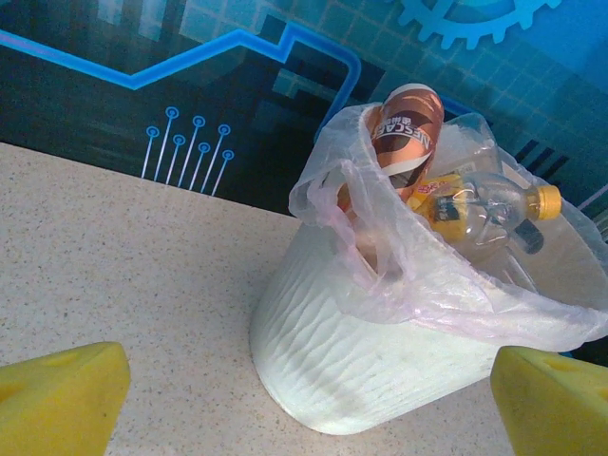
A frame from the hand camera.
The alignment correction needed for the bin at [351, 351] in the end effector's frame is 3.7 cm to the right and 16.4 cm down.
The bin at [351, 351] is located 23.6 cm from the end effector's fingertips.
